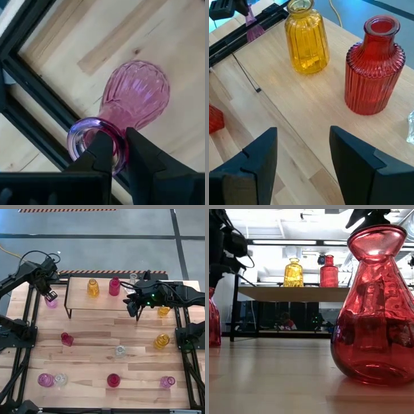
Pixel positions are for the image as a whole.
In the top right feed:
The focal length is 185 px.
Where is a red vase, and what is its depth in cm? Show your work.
Location: (374, 65)
Edge pixels: (347, 53), (399, 76)
Apparent size = √((399 - 347)² + (76 - 53)²) = 57 px
Real size ≈ 6.1 cm
Depth = focal length × real size / apparent size = 185 × 6.1 / 57 = 19.8 cm
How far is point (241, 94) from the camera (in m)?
0.526
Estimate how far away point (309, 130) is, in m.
0.267
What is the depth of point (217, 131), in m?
0.479
